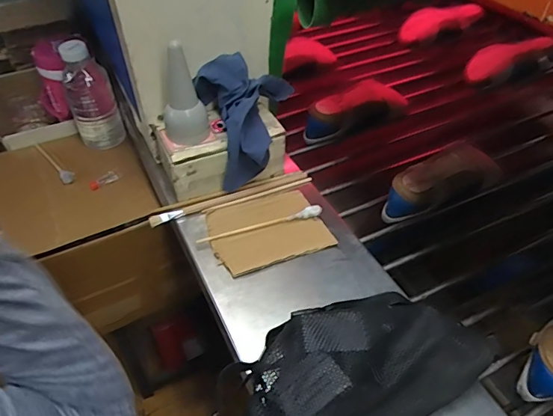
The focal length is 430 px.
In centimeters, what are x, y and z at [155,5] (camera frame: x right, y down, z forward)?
(-17.3, -28.9, 61.8)

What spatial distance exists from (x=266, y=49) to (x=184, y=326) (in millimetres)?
734

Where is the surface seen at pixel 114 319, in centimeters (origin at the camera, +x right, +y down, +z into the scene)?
(-35.0, 24.0, 93.4)

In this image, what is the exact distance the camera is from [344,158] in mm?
912

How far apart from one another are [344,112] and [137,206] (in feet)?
1.52

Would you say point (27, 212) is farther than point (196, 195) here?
Yes

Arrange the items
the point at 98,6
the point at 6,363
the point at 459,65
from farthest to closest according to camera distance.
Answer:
1. the point at 459,65
2. the point at 98,6
3. the point at 6,363

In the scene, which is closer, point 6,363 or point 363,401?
point 6,363

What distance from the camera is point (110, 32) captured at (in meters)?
1.07

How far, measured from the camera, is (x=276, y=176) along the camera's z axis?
2.498ft

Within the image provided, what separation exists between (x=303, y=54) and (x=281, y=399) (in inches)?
34.98

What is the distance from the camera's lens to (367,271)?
0.62 metres

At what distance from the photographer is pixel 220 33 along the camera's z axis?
0.70 metres

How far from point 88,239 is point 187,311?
0.39 metres

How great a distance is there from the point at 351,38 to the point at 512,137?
0.57m

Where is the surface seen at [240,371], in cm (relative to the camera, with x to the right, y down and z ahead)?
(-4.0, 18.2, 48.1)

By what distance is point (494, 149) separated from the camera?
97.2cm

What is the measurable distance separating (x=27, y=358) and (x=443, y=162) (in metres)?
0.68

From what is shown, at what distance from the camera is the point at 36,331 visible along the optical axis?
315mm

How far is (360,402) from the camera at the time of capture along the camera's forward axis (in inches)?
17.06

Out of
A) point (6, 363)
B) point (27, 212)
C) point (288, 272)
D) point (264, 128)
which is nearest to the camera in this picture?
point (6, 363)

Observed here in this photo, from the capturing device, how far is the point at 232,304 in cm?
58.3
